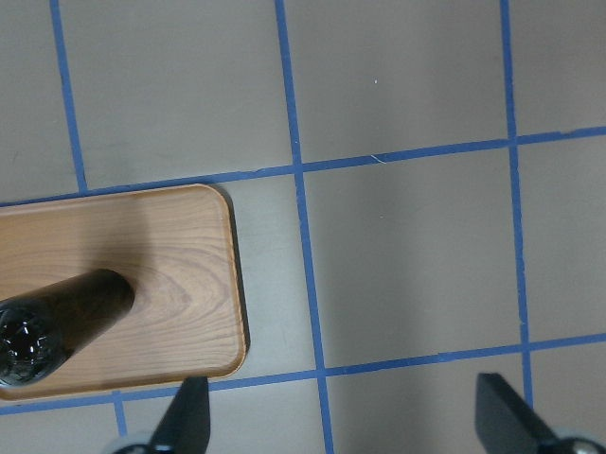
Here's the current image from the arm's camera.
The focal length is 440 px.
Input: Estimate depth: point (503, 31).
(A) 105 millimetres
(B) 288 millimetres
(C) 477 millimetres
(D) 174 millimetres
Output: C
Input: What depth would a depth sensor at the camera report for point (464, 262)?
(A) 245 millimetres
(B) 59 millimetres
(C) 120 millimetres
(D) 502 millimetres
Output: D
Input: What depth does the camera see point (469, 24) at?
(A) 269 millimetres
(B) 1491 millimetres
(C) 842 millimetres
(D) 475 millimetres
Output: D
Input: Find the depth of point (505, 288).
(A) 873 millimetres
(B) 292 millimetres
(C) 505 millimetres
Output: C
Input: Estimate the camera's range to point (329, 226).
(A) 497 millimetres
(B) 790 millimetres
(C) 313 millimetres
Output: A
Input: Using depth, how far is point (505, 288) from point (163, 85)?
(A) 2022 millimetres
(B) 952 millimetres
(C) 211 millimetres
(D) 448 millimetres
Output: D
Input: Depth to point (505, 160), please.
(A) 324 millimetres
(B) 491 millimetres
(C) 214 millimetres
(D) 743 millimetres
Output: B
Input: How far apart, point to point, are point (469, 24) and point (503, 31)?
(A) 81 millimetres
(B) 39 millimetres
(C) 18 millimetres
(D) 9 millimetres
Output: B
